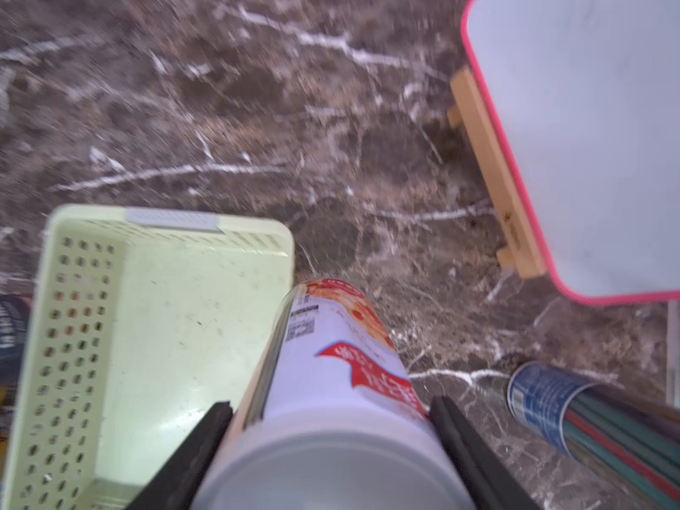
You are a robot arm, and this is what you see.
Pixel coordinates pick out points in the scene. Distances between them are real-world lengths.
Input: What's the distance between the spot at (95,142) and the spot at (577,447)?
Output: Roughly 54 cm.
Input: Estimate depth: the spot at (566,53).
Output: Roughly 23 cm.
Input: Is the spot at (86,48) less than 14 cm out from the lens? Return a boolean.
Output: False
Input: How much more depth does the spot at (501,353) have than the spot at (641,473)?
Output: Roughly 13 cm.
